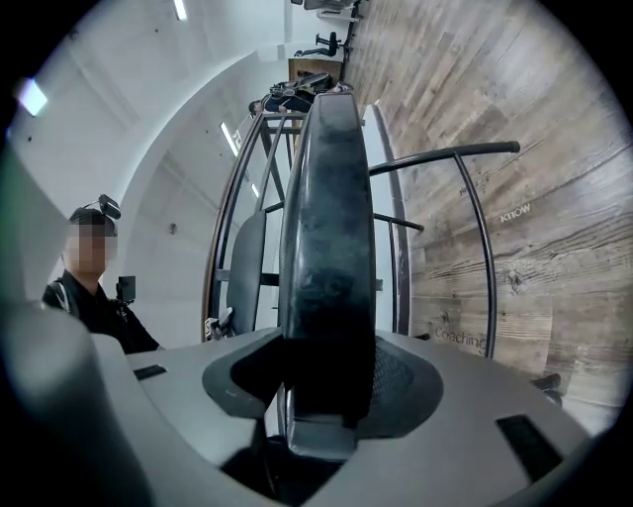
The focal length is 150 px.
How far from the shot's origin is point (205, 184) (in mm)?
3093

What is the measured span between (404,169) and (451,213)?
41.6cm

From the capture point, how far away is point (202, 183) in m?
2.99

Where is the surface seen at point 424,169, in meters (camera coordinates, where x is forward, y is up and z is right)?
(0.525, 0.359, 0.451)

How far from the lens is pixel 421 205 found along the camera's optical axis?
0.56 metres

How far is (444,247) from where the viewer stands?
43.7 centimetres

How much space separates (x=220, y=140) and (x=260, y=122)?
12.867ft

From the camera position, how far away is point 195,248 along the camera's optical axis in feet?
10.41

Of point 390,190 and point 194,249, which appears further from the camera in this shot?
point 194,249

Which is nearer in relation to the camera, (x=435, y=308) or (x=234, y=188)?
(x=435, y=308)

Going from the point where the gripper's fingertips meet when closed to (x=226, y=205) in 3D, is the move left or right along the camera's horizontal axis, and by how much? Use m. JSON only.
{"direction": "left", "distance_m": 0.523}

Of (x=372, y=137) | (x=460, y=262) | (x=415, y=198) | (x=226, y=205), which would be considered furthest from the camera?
(x=372, y=137)

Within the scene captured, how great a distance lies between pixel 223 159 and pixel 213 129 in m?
0.96

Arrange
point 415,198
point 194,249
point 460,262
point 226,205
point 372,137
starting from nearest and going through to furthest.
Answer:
point 460,262, point 415,198, point 226,205, point 372,137, point 194,249

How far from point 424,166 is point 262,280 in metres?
0.91

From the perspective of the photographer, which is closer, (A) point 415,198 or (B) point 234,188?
(A) point 415,198

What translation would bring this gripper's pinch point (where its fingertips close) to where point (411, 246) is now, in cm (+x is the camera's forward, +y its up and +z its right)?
(51.8, 8.0, 42.3)

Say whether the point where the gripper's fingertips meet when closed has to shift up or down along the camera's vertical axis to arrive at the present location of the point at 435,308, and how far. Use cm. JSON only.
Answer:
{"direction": "down", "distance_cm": 15.5}

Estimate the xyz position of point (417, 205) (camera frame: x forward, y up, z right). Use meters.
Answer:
(0.589, 0.210, 0.436)

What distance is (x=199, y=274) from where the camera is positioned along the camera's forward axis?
131.48 inches

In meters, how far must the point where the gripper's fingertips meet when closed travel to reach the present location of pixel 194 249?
4.44

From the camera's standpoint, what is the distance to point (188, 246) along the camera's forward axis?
115.15 inches

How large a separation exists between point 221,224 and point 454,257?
1033mm

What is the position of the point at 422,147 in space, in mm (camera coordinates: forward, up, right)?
(512, 474, 458)

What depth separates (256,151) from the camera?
473.6 cm

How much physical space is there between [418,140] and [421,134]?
0.03 meters

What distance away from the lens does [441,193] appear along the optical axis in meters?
0.44
